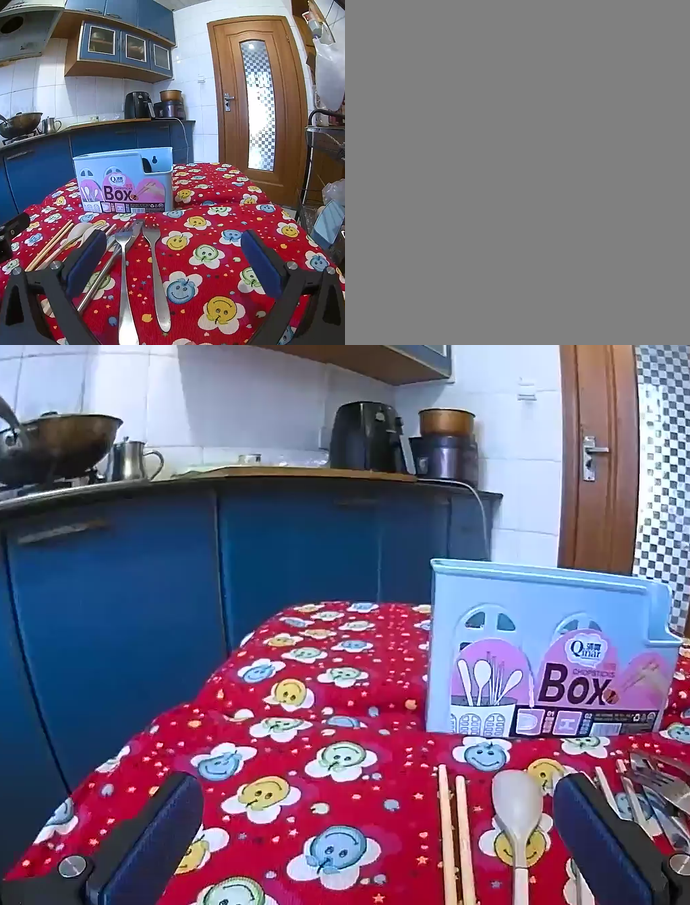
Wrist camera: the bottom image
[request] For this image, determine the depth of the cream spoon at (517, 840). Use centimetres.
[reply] 16cm
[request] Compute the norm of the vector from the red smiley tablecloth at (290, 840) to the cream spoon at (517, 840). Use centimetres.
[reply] 11cm
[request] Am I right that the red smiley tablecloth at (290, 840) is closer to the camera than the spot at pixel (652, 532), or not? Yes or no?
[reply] yes
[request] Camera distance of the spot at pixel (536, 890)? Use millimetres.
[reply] 134mm
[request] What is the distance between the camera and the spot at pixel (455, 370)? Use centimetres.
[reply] 154cm
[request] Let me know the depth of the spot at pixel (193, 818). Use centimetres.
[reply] 10cm
